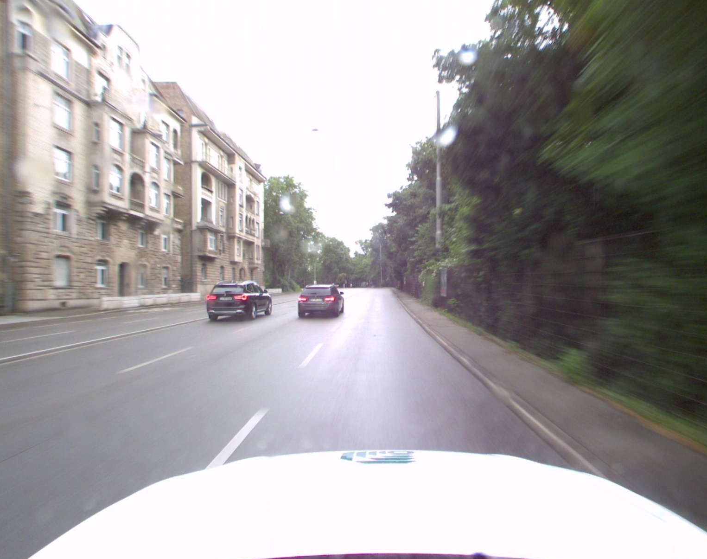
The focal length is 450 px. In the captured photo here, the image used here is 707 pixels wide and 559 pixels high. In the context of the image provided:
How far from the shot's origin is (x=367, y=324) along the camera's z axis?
1596cm

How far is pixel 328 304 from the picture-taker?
61.7ft

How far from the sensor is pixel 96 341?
12432mm

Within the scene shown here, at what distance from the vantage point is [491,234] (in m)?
9.27

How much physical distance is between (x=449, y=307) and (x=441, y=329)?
5787 mm

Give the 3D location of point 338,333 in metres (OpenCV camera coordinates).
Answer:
(-0.40, 1.58, 13.44)

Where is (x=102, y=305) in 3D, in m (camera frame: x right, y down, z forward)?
(-15.44, 1.57, 28.52)

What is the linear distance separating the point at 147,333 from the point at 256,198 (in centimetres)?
5625

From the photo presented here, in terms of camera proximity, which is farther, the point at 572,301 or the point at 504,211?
the point at 504,211

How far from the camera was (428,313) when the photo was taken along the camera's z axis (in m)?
18.7

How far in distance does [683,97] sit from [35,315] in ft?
100.0

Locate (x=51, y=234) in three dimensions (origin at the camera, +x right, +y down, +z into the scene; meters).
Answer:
(-18.22, -2.70, 28.05)

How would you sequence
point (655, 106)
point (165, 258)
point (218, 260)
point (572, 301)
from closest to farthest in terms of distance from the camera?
point (655, 106) → point (572, 301) → point (165, 258) → point (218, 260)

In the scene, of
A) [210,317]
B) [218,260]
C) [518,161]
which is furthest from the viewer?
[218,260]

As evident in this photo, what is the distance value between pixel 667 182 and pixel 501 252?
20.1 feet

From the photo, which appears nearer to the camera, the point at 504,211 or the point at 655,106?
the point at 655,106

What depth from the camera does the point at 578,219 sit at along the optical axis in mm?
8293

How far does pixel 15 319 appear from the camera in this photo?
2352 cm

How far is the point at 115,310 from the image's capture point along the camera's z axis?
97.0 ft

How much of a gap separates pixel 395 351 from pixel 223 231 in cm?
4670

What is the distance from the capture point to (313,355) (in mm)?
9563

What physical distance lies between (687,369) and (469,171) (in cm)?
477

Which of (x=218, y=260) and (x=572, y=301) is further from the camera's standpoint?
(x=218, y=260)
